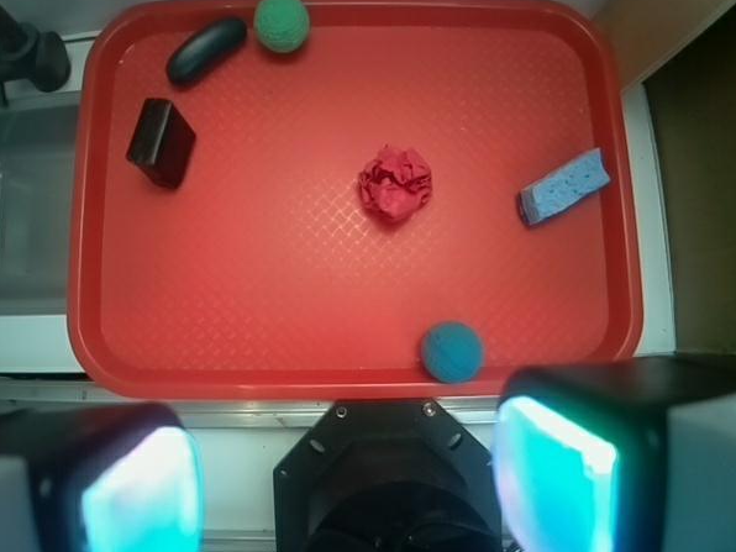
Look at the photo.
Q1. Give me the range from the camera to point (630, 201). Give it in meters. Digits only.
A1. 0.302

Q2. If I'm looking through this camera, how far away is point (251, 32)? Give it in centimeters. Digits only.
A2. 31.0

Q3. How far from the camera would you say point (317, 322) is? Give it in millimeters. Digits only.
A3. 292

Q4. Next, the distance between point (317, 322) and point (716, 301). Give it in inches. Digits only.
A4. 11.2

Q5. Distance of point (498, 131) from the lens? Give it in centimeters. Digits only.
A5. 31.5

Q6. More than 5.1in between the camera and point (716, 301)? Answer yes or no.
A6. Yes.

